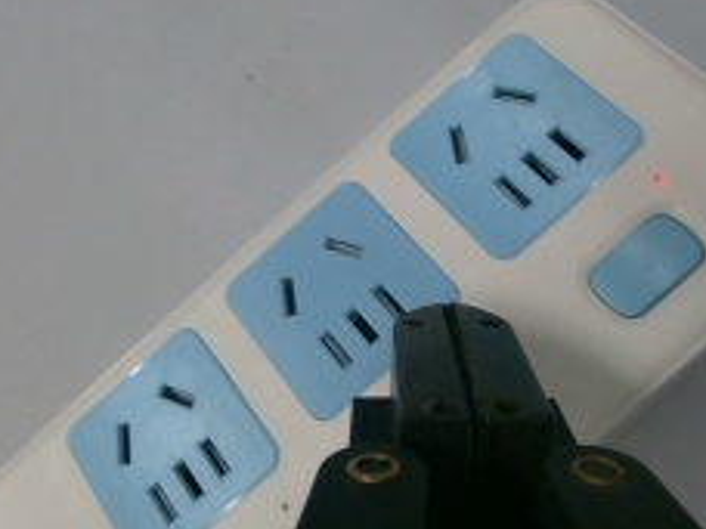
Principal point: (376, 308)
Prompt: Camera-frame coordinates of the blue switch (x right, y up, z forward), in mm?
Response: (44, 7, 109)

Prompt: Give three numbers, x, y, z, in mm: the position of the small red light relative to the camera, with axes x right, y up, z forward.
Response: (47, 21, 112)

